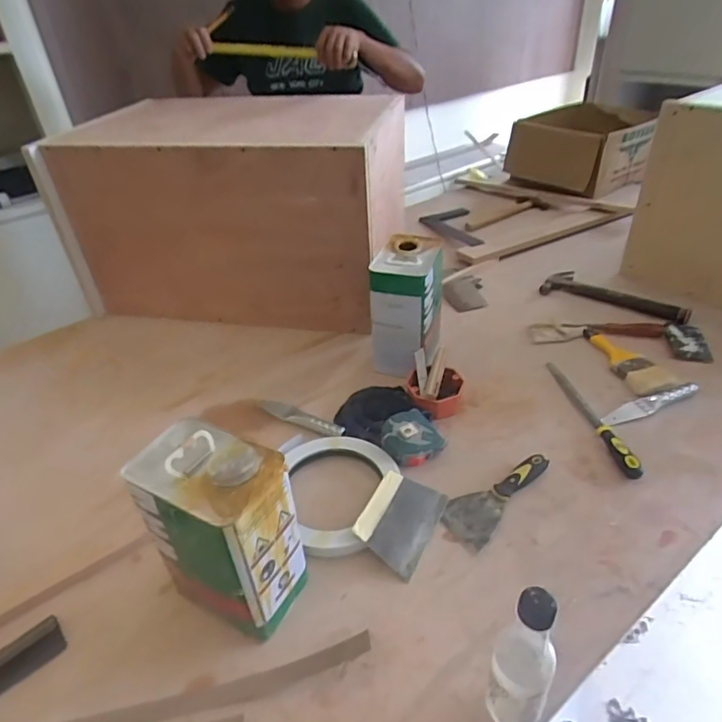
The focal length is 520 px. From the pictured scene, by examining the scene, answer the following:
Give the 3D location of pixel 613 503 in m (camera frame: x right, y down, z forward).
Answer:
(0.373, 0.210, 0.764)

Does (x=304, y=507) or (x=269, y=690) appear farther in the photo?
(x=304, y=507)

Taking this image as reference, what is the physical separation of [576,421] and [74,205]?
3.620 feet

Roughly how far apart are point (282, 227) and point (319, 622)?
0.709 metres

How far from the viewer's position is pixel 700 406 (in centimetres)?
89.9

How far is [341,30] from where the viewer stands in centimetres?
130.7

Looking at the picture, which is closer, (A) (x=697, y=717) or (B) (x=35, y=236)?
(A) (x=697, y=717)

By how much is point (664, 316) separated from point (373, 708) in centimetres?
95.7

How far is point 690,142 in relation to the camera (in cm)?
105.7

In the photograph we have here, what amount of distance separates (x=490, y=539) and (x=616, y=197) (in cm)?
147.9

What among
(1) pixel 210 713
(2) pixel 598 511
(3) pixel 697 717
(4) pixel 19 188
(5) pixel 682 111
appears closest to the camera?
(1) pixel 210 713

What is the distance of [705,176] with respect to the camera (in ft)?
3.532

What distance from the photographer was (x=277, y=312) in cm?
117.9

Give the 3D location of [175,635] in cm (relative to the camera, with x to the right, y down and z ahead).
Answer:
(-23.2, 34.3, 64.7)

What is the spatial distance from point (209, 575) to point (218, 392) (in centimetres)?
49.4

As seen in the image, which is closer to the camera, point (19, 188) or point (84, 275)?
point (84, 275)

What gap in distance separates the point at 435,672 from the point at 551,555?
22.3cm

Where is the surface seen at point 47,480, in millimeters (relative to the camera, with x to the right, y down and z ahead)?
(-531, 204, 877)

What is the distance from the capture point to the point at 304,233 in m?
1.026

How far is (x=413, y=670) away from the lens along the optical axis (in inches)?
23.54

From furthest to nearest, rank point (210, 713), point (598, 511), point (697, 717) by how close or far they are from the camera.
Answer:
point (697, 717) > point (598, 511) > point (210, 713)

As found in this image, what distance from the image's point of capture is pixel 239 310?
1185mm

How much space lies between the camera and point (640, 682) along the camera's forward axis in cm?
126.3
